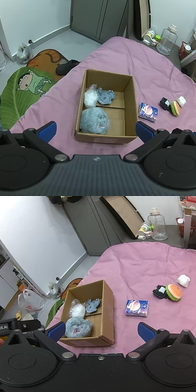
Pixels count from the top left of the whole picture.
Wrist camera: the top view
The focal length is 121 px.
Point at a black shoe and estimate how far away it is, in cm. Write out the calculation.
Position in the image: (67, 66)
Edge pixels: (56, 74), (74, 59)
Size in pixels = √((74 − 56)² + (74 − 59)²) = 23 px
Real size ≈ 20.7 cm
Depth = focal length × real size / size in pixels = 121 × 20.7 / 23 = 108.9 cm
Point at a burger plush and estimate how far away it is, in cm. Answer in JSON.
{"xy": [175, 108], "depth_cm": 40.3}
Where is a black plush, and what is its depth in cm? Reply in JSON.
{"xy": [165, 103], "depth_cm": 43.6}
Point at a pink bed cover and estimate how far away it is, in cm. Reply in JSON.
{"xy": [154, 69], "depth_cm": 55.8}
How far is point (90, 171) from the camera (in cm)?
5.0
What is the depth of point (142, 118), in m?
0.405
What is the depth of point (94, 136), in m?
0.271
